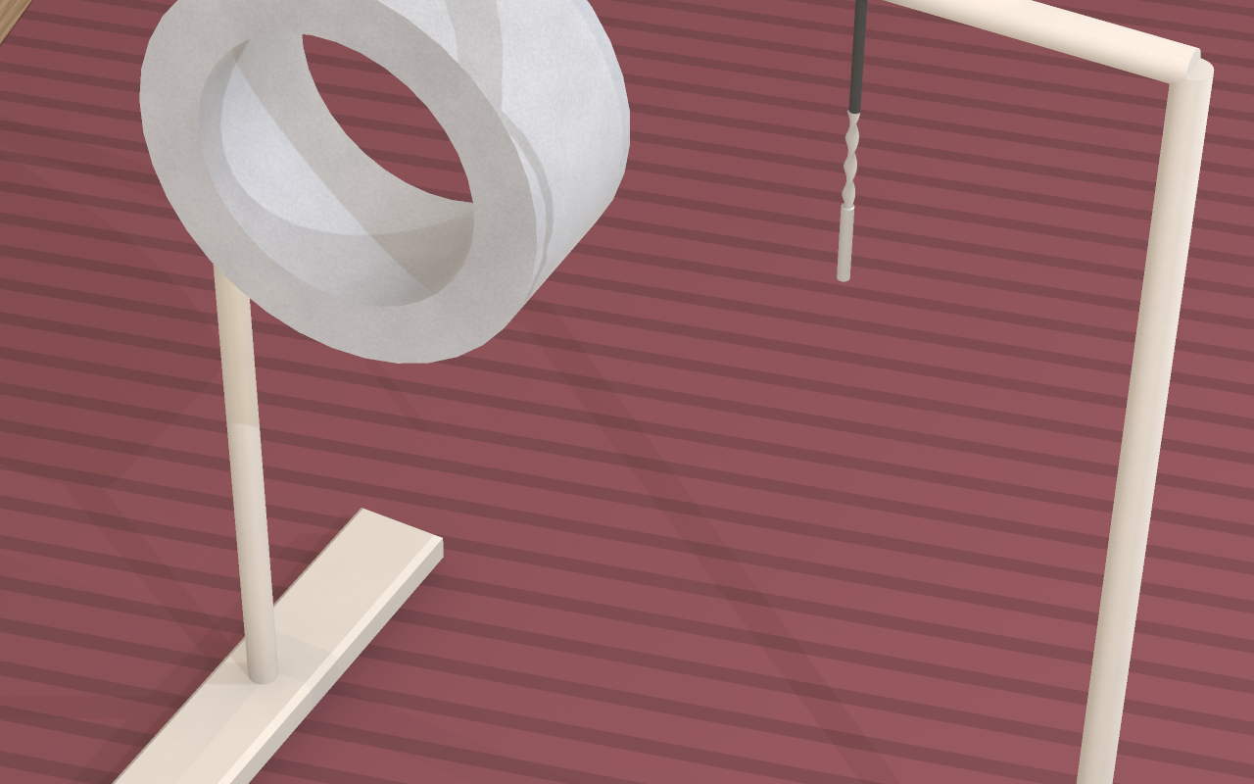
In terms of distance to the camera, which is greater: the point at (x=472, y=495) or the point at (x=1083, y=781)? point at (x=472, y=495)
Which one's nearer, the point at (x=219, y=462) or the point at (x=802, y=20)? point at (x=219, y=462)
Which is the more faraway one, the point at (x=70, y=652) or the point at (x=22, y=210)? point at (x=22, y=210)
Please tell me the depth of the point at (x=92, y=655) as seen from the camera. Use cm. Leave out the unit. 104.7
